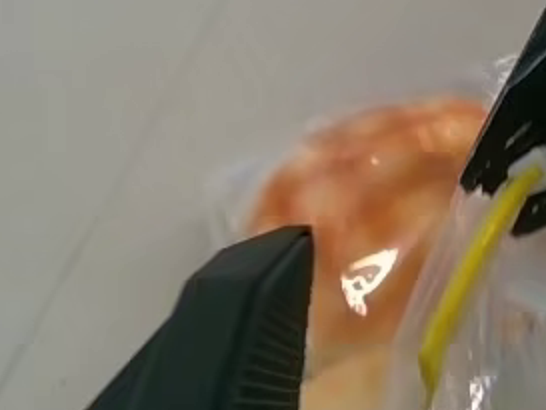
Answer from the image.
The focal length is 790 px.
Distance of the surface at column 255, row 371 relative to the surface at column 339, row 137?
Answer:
I get 148 mm.
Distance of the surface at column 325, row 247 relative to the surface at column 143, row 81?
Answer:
I get 174 mm.
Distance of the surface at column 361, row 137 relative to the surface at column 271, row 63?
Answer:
I get 112 mm.
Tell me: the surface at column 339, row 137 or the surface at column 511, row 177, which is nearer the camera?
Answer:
the surface at column 511, row 177
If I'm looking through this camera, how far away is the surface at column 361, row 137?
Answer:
It's about 210 mm away.
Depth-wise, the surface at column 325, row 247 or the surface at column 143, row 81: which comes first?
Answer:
Closer: the surface at column 325, row 247
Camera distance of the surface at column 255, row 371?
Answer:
The depth is 73 mm.
